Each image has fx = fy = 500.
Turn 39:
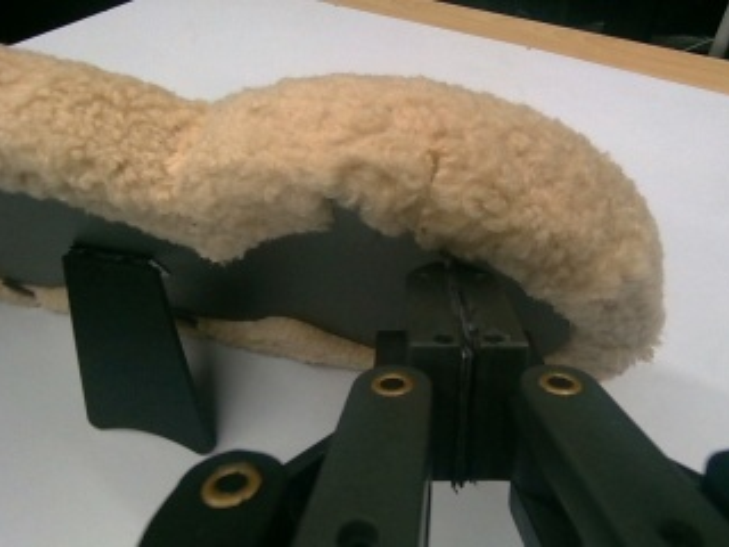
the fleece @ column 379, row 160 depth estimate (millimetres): 91
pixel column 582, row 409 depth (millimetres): 63
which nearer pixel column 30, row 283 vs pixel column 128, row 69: pixel column 30, row 283
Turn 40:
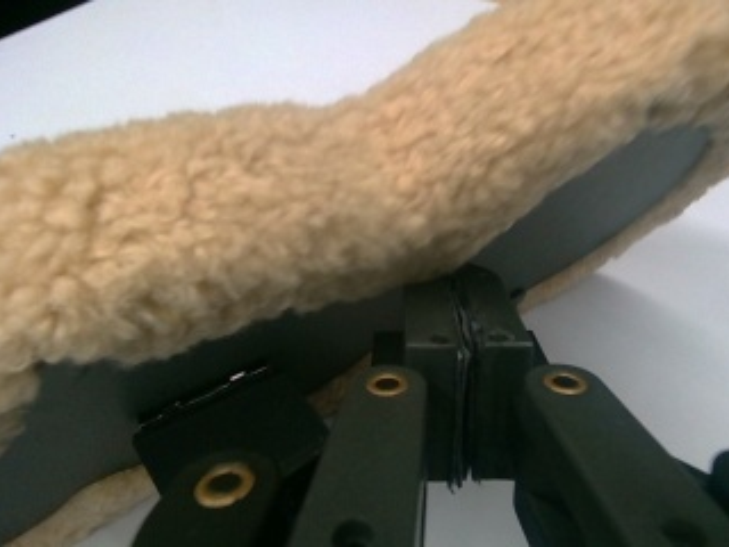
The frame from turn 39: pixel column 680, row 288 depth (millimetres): 210
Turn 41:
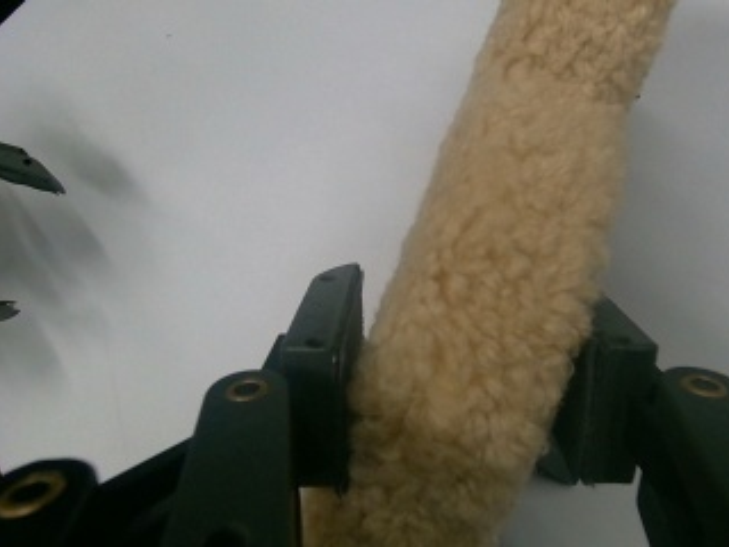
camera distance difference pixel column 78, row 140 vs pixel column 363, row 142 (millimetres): 77
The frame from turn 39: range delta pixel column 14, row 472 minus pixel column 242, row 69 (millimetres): -205
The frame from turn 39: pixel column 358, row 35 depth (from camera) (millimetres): 420
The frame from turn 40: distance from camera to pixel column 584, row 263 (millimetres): 173
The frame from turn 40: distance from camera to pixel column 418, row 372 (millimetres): 73
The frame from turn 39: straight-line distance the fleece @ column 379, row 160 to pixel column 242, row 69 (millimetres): 344
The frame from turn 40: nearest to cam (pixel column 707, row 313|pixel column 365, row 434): pixel column 365, row 434
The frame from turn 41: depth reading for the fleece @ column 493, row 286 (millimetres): 79
